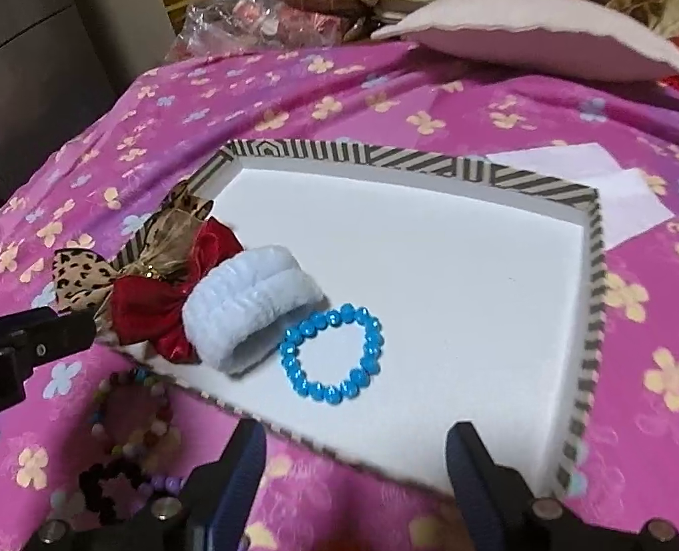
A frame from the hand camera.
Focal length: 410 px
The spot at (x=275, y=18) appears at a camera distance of 0.818 metres.
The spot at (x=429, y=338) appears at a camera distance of 0.233 metres.
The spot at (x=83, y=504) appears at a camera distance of 0.194 metres.
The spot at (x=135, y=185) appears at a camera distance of 0.422 metres.
